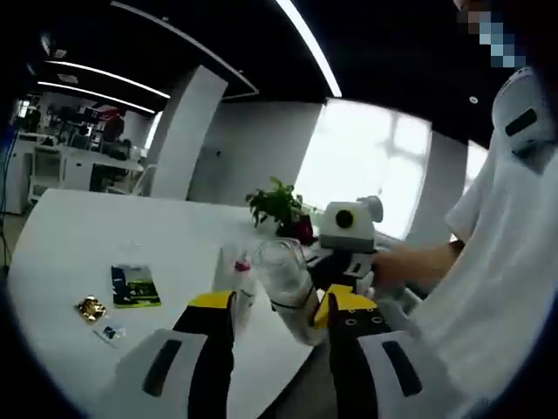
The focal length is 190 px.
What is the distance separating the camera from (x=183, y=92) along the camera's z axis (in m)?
2.17

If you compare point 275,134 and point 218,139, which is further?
point 218,139

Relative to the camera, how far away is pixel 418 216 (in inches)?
76.96

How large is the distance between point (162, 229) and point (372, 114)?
2.89m

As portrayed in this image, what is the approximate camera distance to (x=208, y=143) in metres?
3.66

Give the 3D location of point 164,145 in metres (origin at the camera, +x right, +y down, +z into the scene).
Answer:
(-1.816, -0.982, 2.289)

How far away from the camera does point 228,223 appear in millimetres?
1106

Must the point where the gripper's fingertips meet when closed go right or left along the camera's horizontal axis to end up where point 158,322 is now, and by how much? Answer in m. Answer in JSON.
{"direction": "left", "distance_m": 0.247}

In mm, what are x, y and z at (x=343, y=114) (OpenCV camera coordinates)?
(946, -1464, 2487)

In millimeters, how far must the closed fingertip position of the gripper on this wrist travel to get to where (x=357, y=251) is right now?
139

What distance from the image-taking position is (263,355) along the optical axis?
0.941 ft

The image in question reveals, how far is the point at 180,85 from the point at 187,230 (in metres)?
2.95

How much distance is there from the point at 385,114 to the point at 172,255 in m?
2.98

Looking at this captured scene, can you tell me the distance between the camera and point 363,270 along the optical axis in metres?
0.18

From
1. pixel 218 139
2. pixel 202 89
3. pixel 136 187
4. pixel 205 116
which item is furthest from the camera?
pixel 218 139

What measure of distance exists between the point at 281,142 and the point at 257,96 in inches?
50.59

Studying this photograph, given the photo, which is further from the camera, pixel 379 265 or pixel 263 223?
pixel 263 223

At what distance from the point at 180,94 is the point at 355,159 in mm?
2889

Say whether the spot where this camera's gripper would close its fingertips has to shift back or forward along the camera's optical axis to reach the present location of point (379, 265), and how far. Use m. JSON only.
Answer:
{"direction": "forward", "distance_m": 0.125}

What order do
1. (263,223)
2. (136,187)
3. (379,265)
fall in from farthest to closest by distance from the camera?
(136,187)
(263,223)
(379,265)

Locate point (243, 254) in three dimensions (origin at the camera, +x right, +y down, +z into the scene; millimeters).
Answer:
(-86, 99, 393)

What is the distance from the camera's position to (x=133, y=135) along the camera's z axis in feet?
12.51

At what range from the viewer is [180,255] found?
54.7 centimetres

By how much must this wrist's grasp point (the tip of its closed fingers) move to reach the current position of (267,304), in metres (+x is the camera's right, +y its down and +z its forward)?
(-0.042, 0.218, 0.351)

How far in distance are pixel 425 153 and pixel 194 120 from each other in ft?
11.76

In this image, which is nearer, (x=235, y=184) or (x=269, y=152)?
(x=269, y=152)
